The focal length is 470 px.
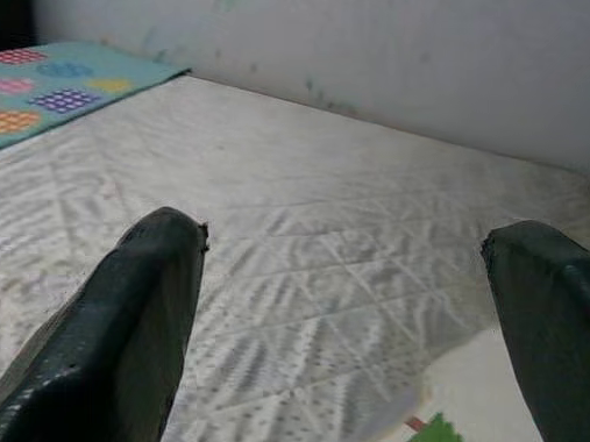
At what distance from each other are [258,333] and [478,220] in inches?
22.21

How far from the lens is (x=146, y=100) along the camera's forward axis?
1260 millimetres

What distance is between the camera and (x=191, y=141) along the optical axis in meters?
1.079

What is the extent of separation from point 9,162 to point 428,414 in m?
0.855

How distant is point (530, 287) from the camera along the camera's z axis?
0.272 ft

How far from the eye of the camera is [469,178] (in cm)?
113.3

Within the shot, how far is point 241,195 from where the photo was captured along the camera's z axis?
2.964 feet

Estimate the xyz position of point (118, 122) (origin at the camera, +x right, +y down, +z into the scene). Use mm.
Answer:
(-410, -228, 1111)

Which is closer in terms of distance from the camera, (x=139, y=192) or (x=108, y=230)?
(x=108, y=230)

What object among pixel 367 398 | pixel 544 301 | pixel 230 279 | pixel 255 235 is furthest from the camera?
pixel 255 235

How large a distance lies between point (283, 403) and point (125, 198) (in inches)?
19.12

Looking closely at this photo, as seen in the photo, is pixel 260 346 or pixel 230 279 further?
pixel 230 279

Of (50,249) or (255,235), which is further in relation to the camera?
(255,235)

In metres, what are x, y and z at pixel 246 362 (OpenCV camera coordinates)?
(-0.058, 0.167, 0.568)

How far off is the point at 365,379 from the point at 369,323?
99mm

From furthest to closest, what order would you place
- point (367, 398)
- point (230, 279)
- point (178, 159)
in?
point (178, 159) → point (230, 279) → point (367, 398)

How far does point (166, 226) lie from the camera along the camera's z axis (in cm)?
8.6

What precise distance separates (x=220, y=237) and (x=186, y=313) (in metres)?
0.696

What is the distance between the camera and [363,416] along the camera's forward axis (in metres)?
0.529

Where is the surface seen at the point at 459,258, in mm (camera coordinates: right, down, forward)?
(287, 67, 829)

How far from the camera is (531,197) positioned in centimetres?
108.9

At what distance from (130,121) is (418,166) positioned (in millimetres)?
692

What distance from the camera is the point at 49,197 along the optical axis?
81.2 centimetres
